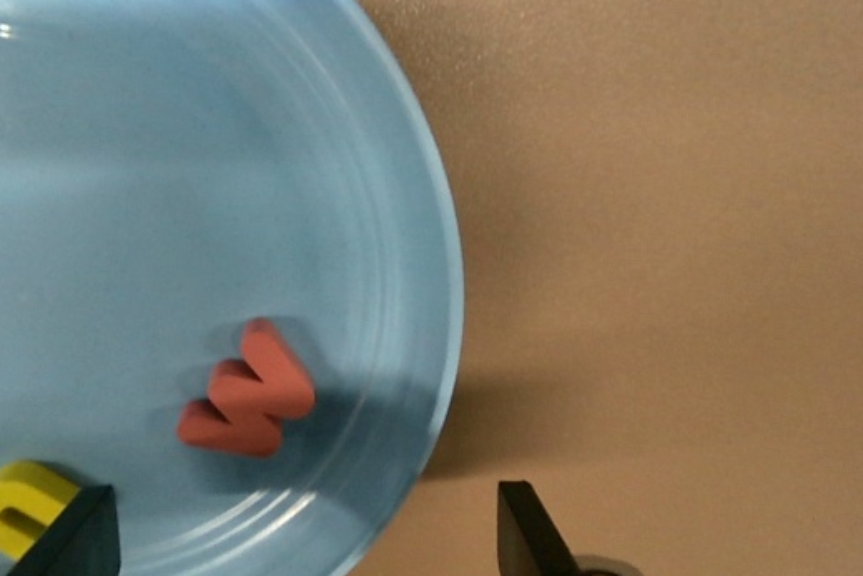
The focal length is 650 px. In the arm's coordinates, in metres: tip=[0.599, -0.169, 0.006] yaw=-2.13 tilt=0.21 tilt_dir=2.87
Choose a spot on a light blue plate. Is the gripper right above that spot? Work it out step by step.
Light blue plate: pixel (117, 130)
Going straight down, the gripper lands at: (309, 491)
Offset right in the picture ≈ -0.039 m
Offset up in the picture ≈ 0.091 m
Picture right, in the arm's axes = (cos(yaw), sin(yaw)) = (cos(-2.13), sin(-2.13)) = (-0.531, -0.848)
Picture up, in the arm's axes = (-sin(yaw), cos(yaw)) = (0.848, -0.531)
Move = offset right × picture right + offset up × picture up = -0.039 × (-0.531, -0.848) + 0.091 × (0.848, -0.531) = (0.098, -0.015) m
New position = tip + move = (0.599, -0.169) + (0.098, -0.015) = (0.697, -0.184) m
Distance to move = √(0.098² + (-0.015)²) = 0.099 m
Lined up (within 0.02 m)? 0.099 ≥ 0.02, so no
